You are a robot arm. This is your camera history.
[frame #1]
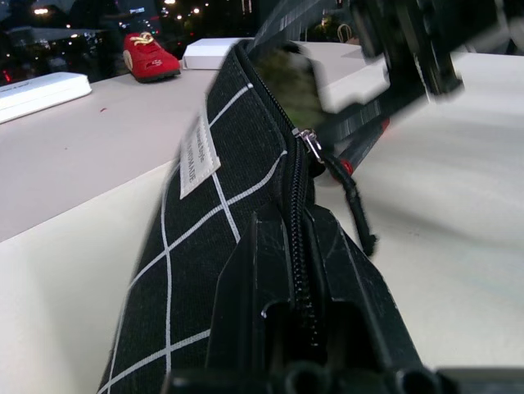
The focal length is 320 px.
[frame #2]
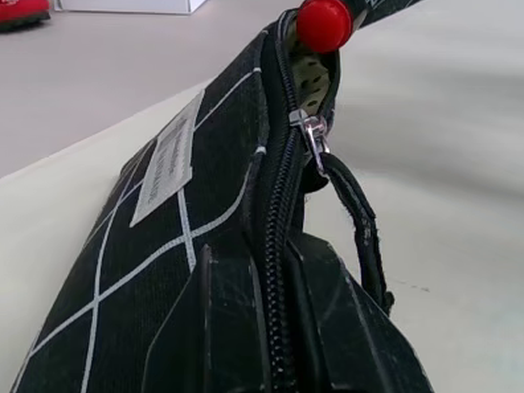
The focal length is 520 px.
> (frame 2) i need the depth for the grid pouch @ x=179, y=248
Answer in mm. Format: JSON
{"estimate_mm": 123}
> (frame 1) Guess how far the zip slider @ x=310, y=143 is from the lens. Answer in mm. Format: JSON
{"estimate_mm": 112}
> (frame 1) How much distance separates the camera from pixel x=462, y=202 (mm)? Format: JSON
{"estimate_mm": 225}
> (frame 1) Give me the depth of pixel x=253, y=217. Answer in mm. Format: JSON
{"estimate_mm": 79}
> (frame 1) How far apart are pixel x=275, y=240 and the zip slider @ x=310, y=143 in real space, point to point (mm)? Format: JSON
{"estimate_mm": 52}
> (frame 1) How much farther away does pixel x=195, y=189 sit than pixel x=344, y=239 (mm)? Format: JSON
{"estimate_mm": 69}
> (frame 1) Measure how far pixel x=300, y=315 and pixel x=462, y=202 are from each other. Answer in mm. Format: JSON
{"estimate_mm": 212}
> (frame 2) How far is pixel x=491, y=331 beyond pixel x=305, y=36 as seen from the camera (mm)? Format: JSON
{"estimate_mm": 41}
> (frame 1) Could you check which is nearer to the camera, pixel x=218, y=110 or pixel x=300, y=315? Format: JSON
{"estimate": "pixel x=300, y=315"}
